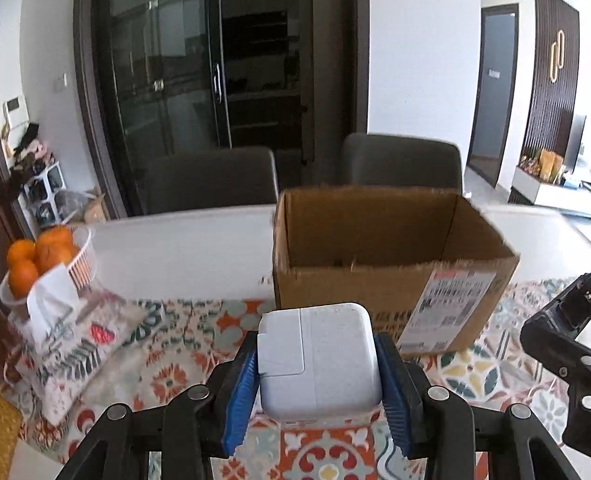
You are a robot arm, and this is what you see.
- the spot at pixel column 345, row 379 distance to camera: 9.0 cm
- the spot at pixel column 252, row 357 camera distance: 9.6 cm
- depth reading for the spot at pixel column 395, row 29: 105.4 cm
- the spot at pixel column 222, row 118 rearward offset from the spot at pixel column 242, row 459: 120.1 cm
